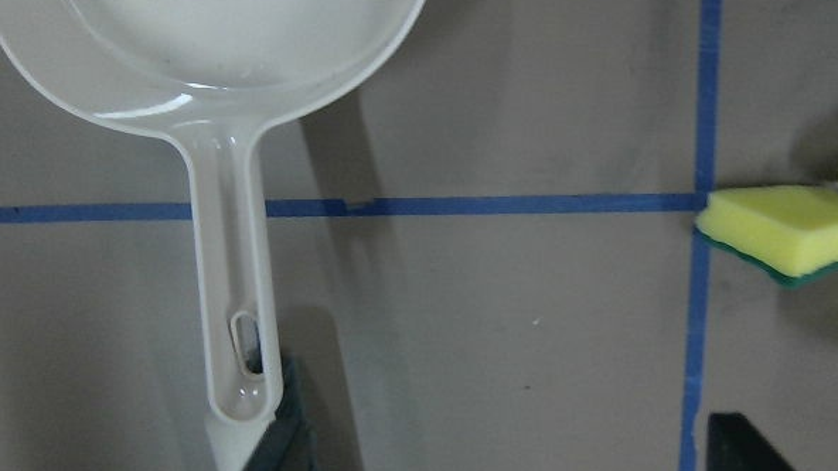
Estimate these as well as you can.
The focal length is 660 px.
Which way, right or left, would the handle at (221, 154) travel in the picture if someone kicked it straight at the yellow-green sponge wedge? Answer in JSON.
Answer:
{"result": "right"}
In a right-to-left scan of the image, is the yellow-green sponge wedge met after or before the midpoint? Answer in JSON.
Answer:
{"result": "before"}
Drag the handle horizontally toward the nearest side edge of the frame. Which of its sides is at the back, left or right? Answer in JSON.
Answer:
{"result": "right"}
